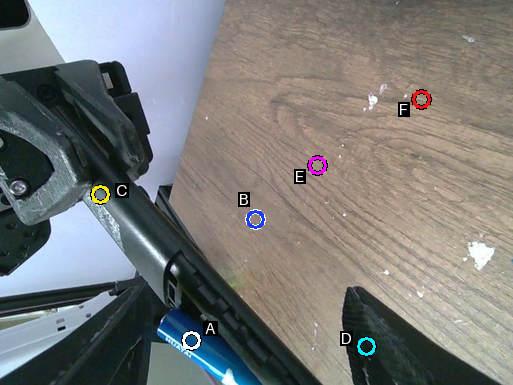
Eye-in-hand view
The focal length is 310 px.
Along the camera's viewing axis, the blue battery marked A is 9.9 centimeters out.
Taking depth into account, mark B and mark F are 25.1 centimeters apart.
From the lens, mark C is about 11.7 centimeters away.
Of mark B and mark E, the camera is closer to mark E.
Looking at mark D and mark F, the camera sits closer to mark D.
